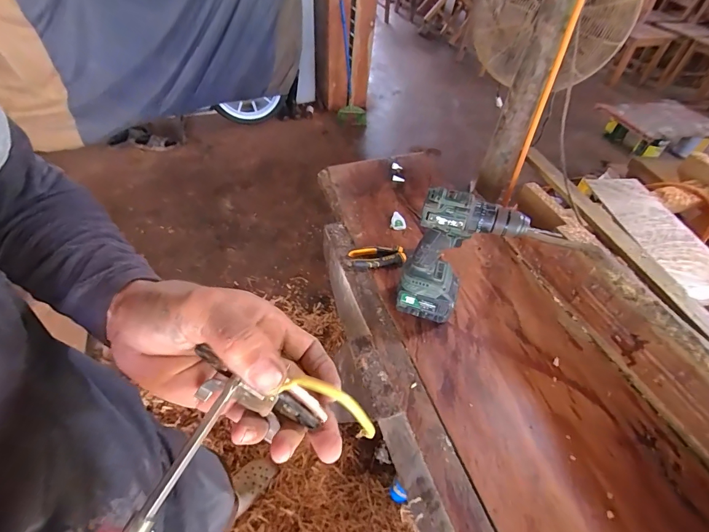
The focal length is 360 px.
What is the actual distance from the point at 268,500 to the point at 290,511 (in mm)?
98

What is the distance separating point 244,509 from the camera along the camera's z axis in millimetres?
1066

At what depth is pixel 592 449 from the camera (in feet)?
1.83

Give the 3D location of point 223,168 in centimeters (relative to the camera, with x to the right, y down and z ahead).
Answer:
(-81.5, -60.9, 223.2)

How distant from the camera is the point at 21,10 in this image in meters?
1.73

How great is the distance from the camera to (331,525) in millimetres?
959

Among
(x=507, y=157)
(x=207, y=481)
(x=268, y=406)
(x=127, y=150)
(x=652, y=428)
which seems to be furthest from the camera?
(x=127, y=150)

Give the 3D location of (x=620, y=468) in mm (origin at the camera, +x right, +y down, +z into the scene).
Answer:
(401, 305, 541)

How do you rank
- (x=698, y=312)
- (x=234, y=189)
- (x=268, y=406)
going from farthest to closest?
1. (x=234, y=189)
2. (x=698, y=312)
3. (x=268, y=406)

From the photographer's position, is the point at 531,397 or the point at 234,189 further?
the point at 234,189

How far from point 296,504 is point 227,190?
1705 millimetres

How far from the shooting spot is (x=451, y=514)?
49.7 cm

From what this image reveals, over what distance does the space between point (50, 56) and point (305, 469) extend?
2.44 meters

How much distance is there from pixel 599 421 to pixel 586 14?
125.6 centimetres

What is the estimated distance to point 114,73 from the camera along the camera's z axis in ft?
6.32

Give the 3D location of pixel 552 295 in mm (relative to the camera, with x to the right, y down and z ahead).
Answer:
(421, 62, 763)

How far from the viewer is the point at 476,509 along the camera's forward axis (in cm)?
50.1

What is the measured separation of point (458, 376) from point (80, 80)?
8.271 feet

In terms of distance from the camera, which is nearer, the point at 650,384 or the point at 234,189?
the point at 650,384

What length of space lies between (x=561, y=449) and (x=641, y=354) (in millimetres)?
218

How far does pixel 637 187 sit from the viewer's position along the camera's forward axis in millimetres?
1116

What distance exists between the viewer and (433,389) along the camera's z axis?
616 mm

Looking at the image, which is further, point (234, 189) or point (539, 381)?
point (234, 189)
